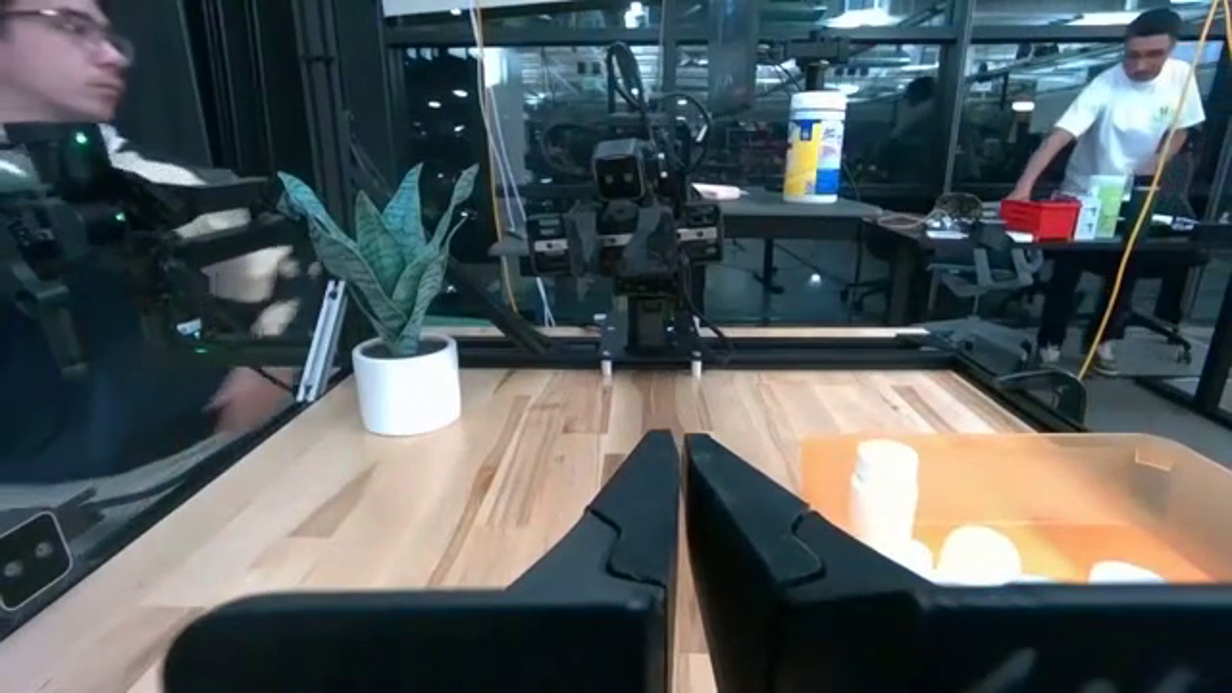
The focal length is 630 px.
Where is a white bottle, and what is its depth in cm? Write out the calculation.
Position in the image: (888, 461)
Endpoints: (852, 495), (917, 500)
Size in the image = √((917 − 852)² + (500 − 495)²) = 65 px
Actual size ≈ 3.9 cm
Depth = focal length × actual size ÷ size in the image = 630 × 3.9 ÷ 65 = 37.8 cm
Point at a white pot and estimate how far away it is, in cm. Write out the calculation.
Position in the image: (409, 387)
Endpoints: (358, 391), (459, 379)
Size in the image = √((459 − 358)² + (391 − 379)²) = 102 px
Actual size ≈ 9.3 cm
Depth = focal length × actual size ÷ size in the image = 630 × 9.3 ÷ 102 = 57.4 cm
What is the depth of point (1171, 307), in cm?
320.5
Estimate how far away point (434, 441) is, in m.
0.571
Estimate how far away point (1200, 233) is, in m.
2.429
